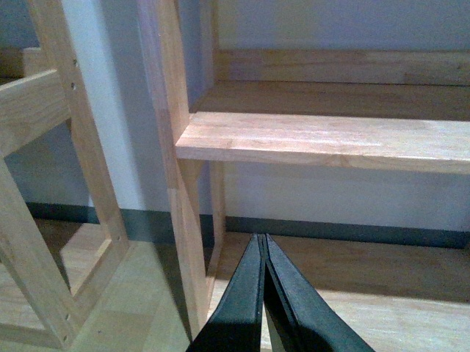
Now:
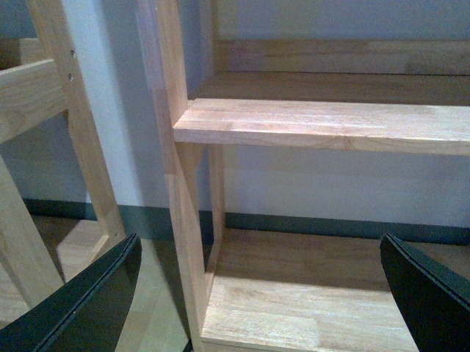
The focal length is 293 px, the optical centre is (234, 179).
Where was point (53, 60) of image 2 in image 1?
[56, 71]
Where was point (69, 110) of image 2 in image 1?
[72, 119]
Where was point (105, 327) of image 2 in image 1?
on the gripper
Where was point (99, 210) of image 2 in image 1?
[101, 215]
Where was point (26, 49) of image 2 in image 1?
[29, 59]
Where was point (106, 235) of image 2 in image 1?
[109, 239]
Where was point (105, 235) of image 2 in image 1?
[108, 239]
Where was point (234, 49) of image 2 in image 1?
[234, 59]
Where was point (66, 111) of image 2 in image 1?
[69, 119]
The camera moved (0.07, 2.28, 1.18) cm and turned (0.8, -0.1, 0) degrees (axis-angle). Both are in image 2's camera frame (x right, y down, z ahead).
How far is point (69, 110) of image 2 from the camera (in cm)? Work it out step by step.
Same point in image 1: (72, 119)
Lens distortion: small
Corrected for the turn = (72, 119) rotated by (-0.8, 0.1, 0) degrees = (73, 123)
Disparity in y = 123 - 110 = 13 px
Pixels from centre = 123 - 179 = -56 px
Depth = (focal length · move down - pixels from centre · move ahead) / disparity = (293 · 2.28 - (-56) · 1.18) / 13 = (668.04 - (-66.08)) / 13 = 734.12 / 13 = 56.5 cm
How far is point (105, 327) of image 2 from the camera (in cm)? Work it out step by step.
Same point in image 1: it moves with the camera, so can't triangulate
Estimated depth ≈ 7.7 cm
